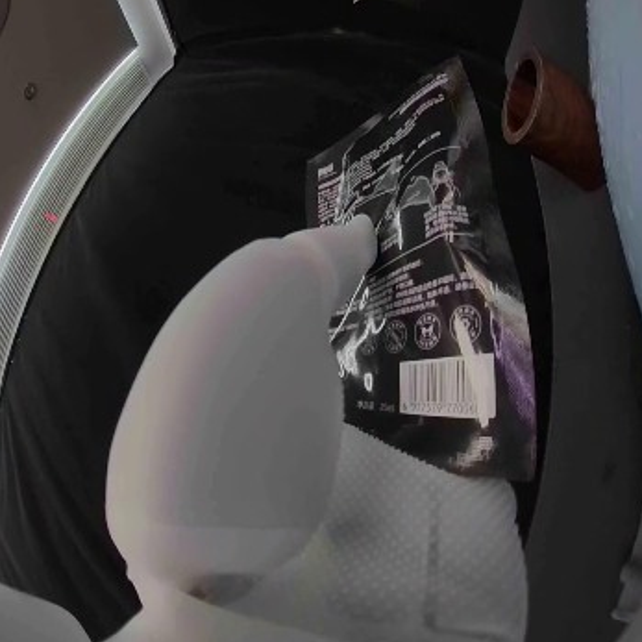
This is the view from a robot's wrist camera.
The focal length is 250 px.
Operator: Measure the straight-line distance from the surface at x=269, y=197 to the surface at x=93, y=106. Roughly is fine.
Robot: Approx. 1098 mm.
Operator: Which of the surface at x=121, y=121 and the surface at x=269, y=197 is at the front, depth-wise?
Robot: The surface at x=269, y=197.
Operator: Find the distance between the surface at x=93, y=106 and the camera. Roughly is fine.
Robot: Approx. 711 mm.
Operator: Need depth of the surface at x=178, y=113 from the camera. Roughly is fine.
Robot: Approx. 833 mm.
